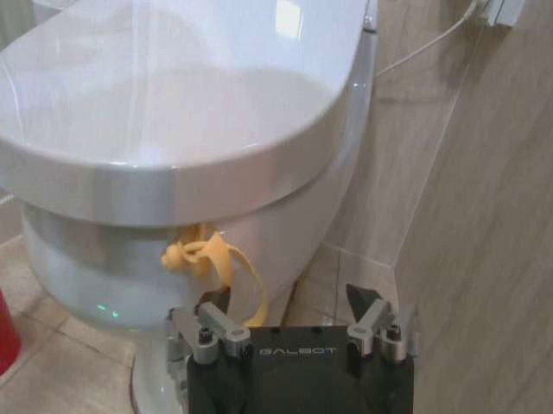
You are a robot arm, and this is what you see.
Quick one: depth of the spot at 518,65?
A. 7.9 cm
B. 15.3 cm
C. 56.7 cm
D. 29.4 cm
C
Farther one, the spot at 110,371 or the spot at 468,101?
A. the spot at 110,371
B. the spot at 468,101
B
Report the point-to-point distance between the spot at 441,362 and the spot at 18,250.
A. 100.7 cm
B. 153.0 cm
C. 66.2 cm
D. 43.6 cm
A
